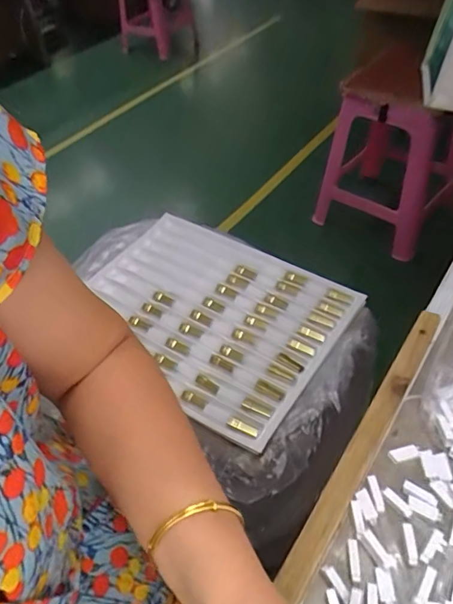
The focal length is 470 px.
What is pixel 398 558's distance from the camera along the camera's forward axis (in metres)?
0.328

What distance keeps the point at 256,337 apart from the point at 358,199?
1.055m

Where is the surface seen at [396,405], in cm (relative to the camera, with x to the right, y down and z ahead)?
(13.9, 8.5, 38.8)

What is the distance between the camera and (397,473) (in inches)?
14.63

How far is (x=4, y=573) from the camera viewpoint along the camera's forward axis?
0.714 ft

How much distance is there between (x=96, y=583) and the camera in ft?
1.142

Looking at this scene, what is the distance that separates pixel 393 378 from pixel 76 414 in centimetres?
25.7

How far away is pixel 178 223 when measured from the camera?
913 mm

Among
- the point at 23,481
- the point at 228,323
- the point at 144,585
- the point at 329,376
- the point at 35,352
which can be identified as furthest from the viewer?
the point at 228,323

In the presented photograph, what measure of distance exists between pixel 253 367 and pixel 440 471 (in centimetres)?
32.8

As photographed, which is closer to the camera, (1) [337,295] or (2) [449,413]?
(2) [449,413]

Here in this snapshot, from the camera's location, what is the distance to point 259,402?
24.66 inches

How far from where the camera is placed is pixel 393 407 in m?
0.387

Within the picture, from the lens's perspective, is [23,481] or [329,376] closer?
[23,481]

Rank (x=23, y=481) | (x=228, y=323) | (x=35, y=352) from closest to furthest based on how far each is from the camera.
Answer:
(x=23, y=481), (x=35, y=352), (x=228, y=323)

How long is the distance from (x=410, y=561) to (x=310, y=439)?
277 millimetres

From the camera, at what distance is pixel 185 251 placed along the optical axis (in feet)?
2.852

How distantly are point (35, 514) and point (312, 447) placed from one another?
42.1cm

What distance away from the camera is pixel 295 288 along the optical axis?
0.782m

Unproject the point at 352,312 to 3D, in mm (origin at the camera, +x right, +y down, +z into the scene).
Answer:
(198, 16, 742)

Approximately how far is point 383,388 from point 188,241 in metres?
0.563

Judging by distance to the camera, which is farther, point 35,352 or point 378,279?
point 378,279

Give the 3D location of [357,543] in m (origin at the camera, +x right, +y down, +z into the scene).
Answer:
(0.092, 0.170, 0.333)
